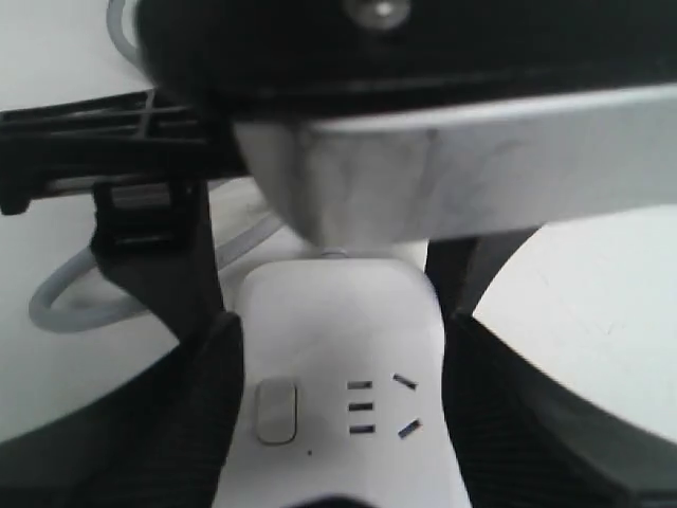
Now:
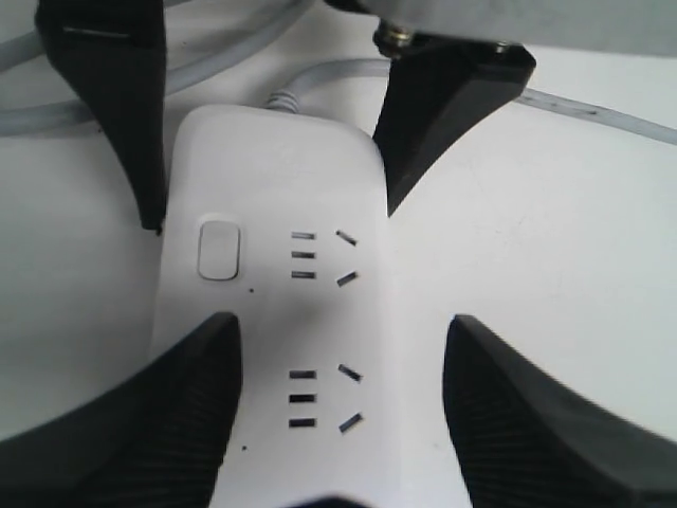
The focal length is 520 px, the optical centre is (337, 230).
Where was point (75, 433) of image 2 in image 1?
on the gripper
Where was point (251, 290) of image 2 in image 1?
[309, 452]
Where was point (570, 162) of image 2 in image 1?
[656, 253]
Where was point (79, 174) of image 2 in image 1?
[159, 347]
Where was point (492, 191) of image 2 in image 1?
[568, 299]
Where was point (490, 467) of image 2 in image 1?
on the gripper
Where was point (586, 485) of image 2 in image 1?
on the gripper
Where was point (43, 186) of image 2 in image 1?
[129, 364]
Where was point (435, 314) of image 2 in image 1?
hidden
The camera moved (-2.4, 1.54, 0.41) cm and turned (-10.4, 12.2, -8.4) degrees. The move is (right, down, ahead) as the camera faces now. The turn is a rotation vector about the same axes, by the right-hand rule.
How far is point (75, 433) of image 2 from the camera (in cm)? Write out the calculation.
Match in image 1: it moves with the camera, so can't triangulate
Depth by eye ≈ 6.6 cm
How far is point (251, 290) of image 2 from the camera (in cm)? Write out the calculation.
Match in image 1: (309, 452)
Lens distortion: small
With the camera's turn undone = (309, 452) rotated by (10.4, -12.2, 8.4) degrees = (175, 340)
Disparity in x = 175 − 251 = -76 px
Pixels from centre = 175 − 337 = -162 px
Depth = (focal length × move right − pixels from centre × move ahead) / disparity = (520 × (-2.4) − (-162) × 0.41) / (-76) = (-1248 − (-66.42)) / (-76) = -1181.58 / (-76) = 15.5 cm
